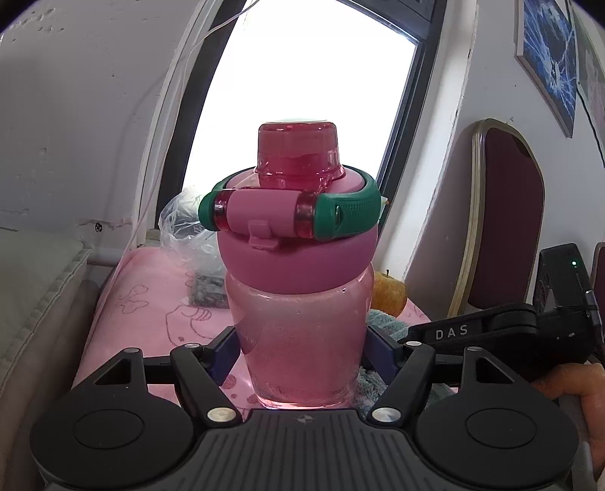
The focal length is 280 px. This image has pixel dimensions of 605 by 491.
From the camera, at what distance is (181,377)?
0.247ft

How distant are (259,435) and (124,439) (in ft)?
0.10

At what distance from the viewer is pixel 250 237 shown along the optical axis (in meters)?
0.09

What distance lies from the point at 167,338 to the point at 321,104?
20.50 inches

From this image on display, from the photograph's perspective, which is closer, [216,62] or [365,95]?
[216,62]

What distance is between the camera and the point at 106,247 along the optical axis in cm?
36.6

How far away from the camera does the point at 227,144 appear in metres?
0.50

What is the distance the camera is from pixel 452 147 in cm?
49.8

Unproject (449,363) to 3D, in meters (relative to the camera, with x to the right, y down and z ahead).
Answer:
(0.049, 0.035, 0.087)

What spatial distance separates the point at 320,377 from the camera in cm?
11.9

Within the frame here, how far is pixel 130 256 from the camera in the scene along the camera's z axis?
37.3 centimetres

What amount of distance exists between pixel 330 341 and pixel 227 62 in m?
0.55

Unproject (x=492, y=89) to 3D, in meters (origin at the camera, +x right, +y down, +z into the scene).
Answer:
(0.448, -0.429, 0.484)

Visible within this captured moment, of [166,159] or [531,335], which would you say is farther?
[166,159]

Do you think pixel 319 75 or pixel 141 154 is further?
pixel 319 75

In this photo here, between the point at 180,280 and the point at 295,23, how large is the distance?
1.780 feet

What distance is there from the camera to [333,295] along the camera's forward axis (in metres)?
0.10
